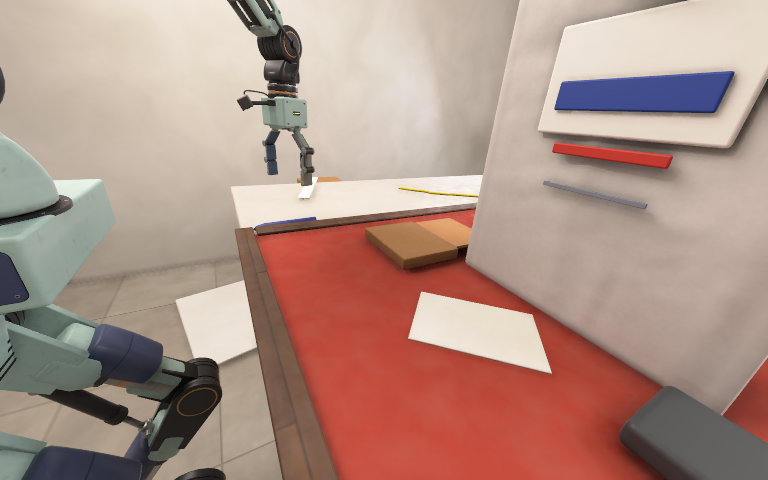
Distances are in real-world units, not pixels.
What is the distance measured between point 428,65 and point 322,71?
34.61 inches

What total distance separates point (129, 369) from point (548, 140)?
84.4cm

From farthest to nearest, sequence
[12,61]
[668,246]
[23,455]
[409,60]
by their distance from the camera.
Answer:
1. [409,60]
2. [12,61]
3. [23,455]
4. [668,246]

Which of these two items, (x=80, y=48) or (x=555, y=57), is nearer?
(x=555, y=57)

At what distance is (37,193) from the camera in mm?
322

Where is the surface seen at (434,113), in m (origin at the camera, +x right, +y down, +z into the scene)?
(0.435, -1.090, 2.449)

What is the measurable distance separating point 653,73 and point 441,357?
396 millimetres

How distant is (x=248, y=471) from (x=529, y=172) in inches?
44.81

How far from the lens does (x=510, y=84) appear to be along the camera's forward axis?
0.46 m

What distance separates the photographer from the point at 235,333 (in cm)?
138.6

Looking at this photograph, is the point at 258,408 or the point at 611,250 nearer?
the point at 611,250

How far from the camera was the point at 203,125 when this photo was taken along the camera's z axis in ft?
5.61

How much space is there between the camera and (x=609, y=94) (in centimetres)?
33.6

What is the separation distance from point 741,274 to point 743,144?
0.402 feet

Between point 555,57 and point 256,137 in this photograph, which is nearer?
point 555,57

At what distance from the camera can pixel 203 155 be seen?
176.7cm

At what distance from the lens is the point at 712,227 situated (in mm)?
285

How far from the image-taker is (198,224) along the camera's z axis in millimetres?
1899

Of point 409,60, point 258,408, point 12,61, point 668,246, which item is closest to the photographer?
point 668,246

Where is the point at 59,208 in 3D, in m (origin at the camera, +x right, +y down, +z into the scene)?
(-0.388, -0.038, 0.340)

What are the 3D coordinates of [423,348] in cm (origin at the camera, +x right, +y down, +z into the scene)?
(5.2, 14.3, 37.4)

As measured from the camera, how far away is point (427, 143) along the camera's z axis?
253.1cm

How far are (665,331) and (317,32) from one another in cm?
219.1
